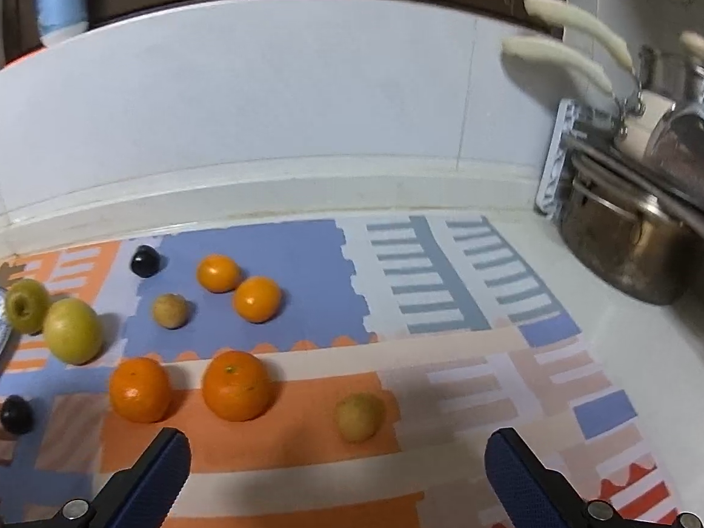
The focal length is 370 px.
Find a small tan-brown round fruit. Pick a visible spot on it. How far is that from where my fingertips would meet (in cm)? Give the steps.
Where the fingertips would meet: at (341, 423), depth ~ 12.9 cm
Small tan-brown round fruit: at (360, 413), depth ~ 19.6 cm
Ahead = object depth - fingertip depth = 19.6 - 12.9 = 6.7 cm
Right of the fingertips ~ 1.1 cm
Down from the fingertips ~ 1.3 cm
Distance = sqrt(ahead**2 + right**2 + down**2) = sqrt(6.7**2 + 1.1**2 + 1.3**2) = 6.9 cm
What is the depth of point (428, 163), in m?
0.408
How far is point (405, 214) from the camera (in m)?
0.393
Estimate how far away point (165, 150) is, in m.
0.344
